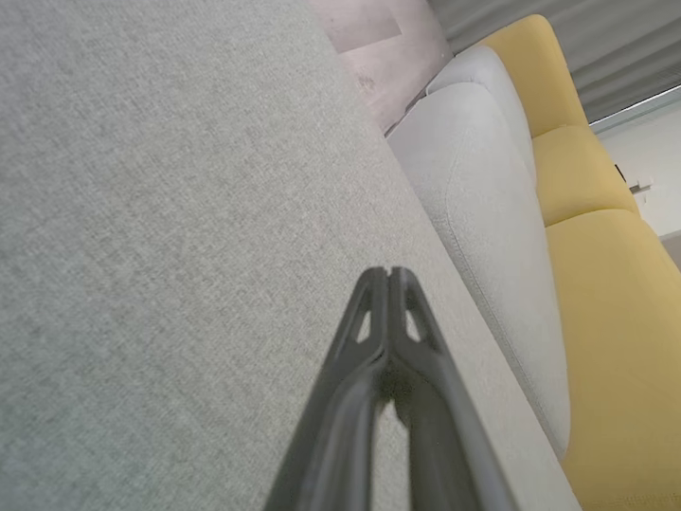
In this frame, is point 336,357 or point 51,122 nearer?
point 336,357

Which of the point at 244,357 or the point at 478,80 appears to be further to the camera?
the point at 478,80

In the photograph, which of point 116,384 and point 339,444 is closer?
point 339,444

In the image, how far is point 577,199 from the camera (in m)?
1.660

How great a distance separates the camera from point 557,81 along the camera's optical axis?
2479mm

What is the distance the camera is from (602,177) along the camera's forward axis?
5.649 feet

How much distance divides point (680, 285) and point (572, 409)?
508mm

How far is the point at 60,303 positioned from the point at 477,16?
3.674 meters

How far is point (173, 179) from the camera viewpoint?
17.3 centimetres

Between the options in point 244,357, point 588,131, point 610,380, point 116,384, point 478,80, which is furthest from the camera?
point 588,131

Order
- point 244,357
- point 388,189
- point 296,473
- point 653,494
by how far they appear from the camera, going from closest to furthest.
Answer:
point 296,473 → point 244,357 → point 388,189 → point 653,494

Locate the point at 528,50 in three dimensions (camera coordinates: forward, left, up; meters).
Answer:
(2.473, -1.048, 1.150)

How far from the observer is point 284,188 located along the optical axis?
8.87 inches

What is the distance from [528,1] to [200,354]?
12.050 feet

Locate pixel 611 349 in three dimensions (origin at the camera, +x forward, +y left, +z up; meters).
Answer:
(0.987, -0.606, -0.211)

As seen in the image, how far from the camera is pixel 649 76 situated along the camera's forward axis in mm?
3032

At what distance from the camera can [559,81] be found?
2.485m

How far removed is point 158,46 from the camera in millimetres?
190

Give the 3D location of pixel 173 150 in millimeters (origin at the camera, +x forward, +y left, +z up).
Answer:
(178, 62, 39)

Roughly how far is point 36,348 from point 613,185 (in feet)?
6.315

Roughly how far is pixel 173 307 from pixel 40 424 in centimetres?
4.9

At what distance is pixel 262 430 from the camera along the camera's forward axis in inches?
6.66

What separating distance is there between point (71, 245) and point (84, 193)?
1.7 cm
